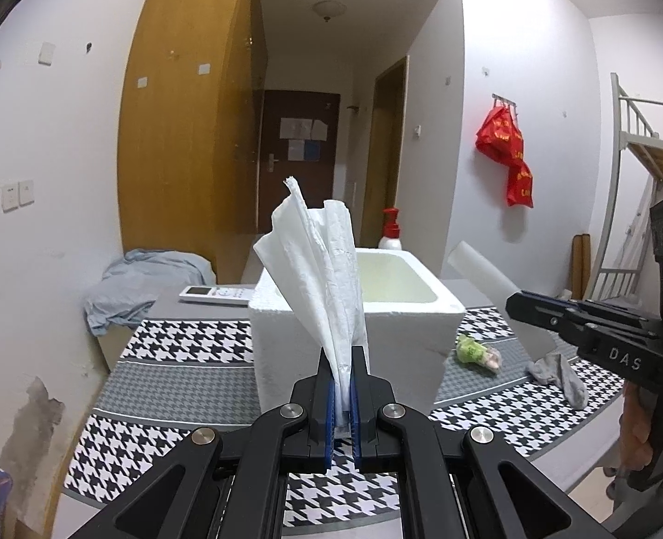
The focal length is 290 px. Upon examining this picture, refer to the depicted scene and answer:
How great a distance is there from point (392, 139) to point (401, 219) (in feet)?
2.992

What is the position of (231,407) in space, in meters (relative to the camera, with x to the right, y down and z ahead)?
(-0.121, 0.164, 0.298)

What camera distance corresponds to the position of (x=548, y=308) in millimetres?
143

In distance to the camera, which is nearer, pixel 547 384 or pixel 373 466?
pixel 373 466

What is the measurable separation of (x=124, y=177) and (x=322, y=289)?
1626 millimetres

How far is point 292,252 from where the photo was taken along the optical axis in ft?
0.388

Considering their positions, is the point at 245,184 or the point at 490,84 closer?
the point at 490,84

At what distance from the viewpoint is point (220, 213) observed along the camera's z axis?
1.553 m

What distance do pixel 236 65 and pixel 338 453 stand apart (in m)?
1.934

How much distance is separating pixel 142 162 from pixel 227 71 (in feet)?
2.179

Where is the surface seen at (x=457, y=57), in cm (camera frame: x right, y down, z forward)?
(71.6, -125.5, 120.3)

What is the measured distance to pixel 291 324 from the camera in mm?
209

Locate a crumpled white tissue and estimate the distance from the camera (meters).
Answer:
(320, 274), 0.118 meters

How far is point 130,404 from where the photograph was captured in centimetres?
26.5

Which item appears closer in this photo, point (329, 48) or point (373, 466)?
point (373, 466)

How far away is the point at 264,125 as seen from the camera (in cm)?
345.3

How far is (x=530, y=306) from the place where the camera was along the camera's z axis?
0.507 ft

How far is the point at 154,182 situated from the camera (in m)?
1.237
